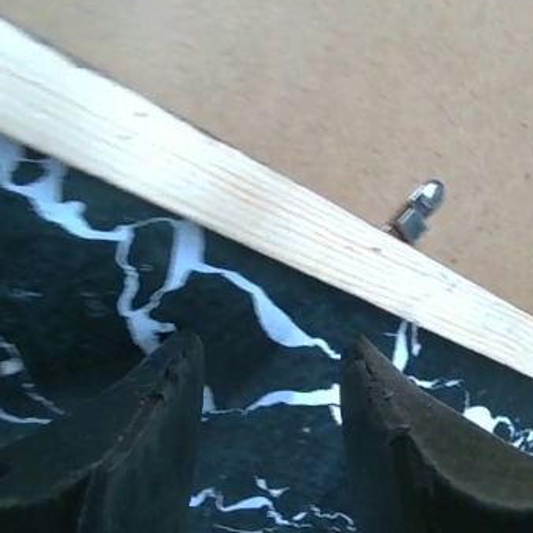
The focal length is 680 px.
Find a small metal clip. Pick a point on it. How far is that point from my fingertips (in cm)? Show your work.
Where the fingertips would meet: at (266, 345), depth: about 14.9 cm
Small metal clip: at (409, 226), depth: about 15.4 cm
Ahead = object depth - fingertip depth = 15.4 - 14.9 = 0.5 cm
Right of the fingertips: about 3.2 cm
Down from the fingertips: about -2.6 cm
Straight-line distance = sqrt(ahead^2 + right^2 + down^2) = sqrt(0.5^2 + 3.2^2 + (-2.6)^2) = 4.2 cm
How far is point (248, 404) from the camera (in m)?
0.165
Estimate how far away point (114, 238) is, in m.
0.133
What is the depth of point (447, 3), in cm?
14.1
